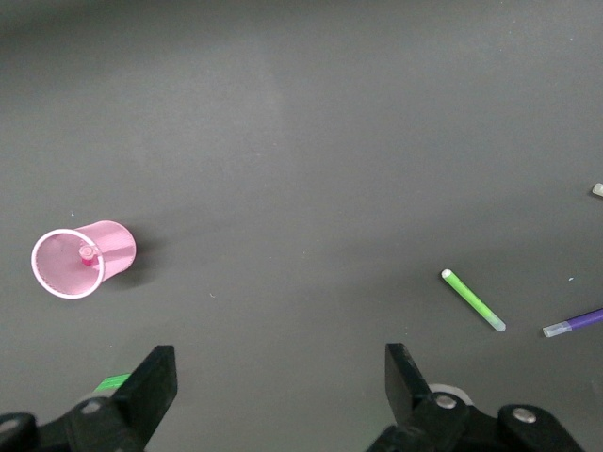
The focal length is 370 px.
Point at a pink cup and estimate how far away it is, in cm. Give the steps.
Location: (72, 259)
Edge pixels: (78, 228), (91, 293)
Apparent size = √((91 − 78)² + (293 − 228)²) = 66 px
Physical size ≈ 8.4 cm
Depth = focal length × physical size / apparent size = 370 × 8.4 / 66 = 47.1 cm
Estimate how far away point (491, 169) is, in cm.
51.9
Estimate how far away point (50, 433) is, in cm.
10.2
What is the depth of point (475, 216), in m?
0.532
